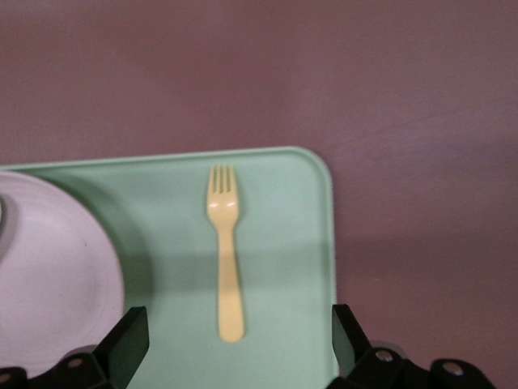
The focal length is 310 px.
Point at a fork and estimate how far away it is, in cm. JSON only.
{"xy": [222, 190], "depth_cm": 26.6}
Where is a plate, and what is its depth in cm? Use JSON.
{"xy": [61, 287], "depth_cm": 27.3}
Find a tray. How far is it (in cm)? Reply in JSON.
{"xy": [146, 200], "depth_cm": 27.0}
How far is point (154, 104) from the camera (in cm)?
26.5
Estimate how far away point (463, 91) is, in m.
0.258
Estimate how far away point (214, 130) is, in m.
0.266
